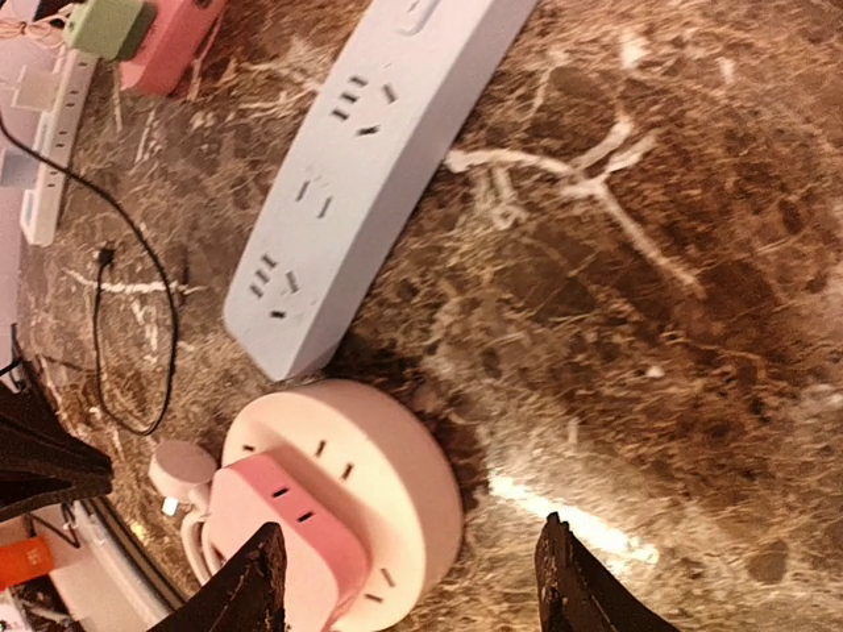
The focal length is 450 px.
State the position of the green charger relative to the fingertips of the gripper as x, y, z values in mm, with the camera axes being x right, y down, z forward. -> [-171, -215, 87]
hey, could you tell me where the socket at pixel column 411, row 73 is compared to the gripper's fingertips? i'd like x, y, z in mm, with the camera's axes being x right, y down, z forward. -> [0, -125, 29]
Using camera axes x right, y down, z forward, what displacement in mm would take the gripper's fingertips to the pink plug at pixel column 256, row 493? -> [-52, 7, 44]
